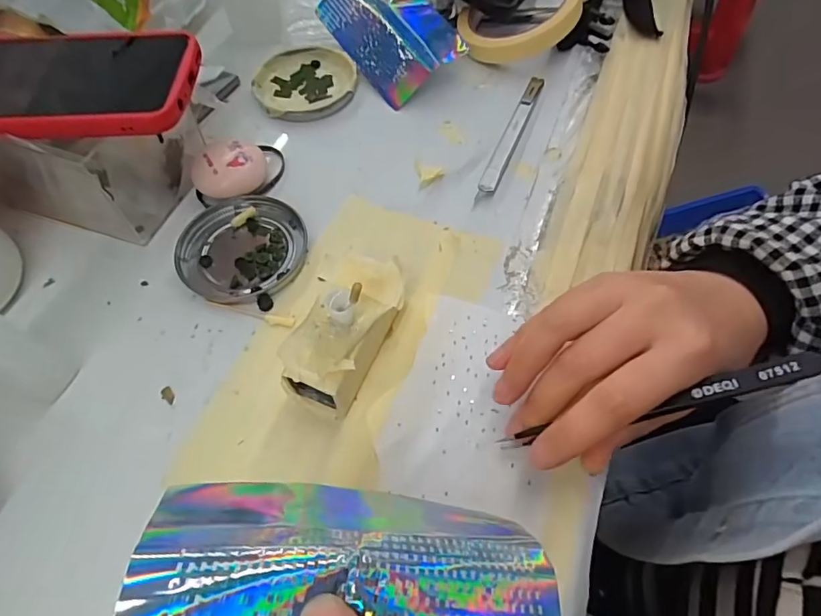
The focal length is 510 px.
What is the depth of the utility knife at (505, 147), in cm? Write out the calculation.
Opposite edges: (536, 77), (476, 202)
True size parallel to the image plane ≈ 10.0 cm
Size in pixels = √((536 − 476)² + (202 − 77)²) = 139 px
Depth = focal length × true size / size in pixels = 510 × 10.0 / 139 = 36.7 cm
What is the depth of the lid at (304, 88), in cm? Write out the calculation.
Opposite edges: (251, 82), (358, 82)
True size parallel to the image plane ≈ 8.4 cm
Size in pixels = 358 − 251 = 107 px
Depth = focal length × true size / size in pixels = 510 × 8.4 / 107 = 40.0 cm
